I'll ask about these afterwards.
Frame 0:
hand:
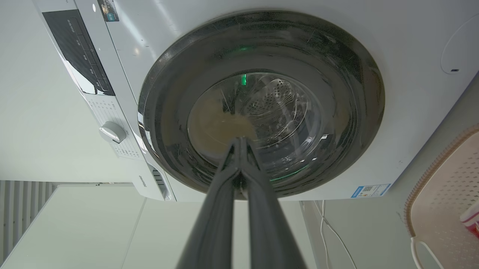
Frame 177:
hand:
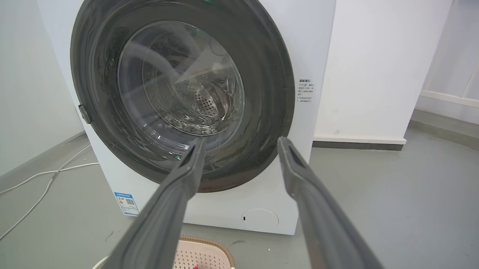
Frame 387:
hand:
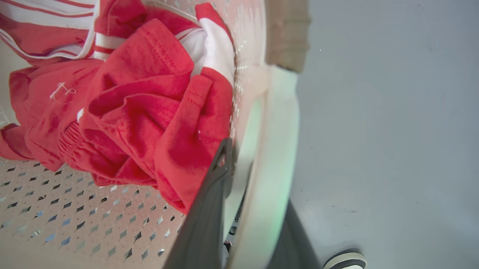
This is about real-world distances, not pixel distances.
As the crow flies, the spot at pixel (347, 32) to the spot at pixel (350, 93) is 87 millimetres.
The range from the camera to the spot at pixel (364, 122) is 295 millimetres.
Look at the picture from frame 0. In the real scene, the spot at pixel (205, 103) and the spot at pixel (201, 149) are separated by 135 millimetres, point to point.
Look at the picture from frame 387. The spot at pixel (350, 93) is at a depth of 279 millimetres.
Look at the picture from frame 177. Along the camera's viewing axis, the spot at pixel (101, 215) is 712 millimetres out.
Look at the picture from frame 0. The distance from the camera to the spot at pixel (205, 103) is 385 millimetres.
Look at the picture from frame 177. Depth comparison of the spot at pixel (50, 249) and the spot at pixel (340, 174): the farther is the spot at pixel (340, 174).
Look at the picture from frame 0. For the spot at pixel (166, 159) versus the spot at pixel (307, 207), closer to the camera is the spot at pixel (166, 159).
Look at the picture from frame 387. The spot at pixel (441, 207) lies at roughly 353 millimetres from the camera.
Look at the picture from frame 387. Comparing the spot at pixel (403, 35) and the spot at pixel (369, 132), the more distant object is the spot at pixel (369, 132).
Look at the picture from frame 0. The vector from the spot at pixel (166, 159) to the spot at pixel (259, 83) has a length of 272 millimetres.
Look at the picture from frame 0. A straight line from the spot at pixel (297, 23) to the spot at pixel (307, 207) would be 1364 millimetres long.
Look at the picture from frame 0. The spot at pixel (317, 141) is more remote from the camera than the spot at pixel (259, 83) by 65 millimetres.
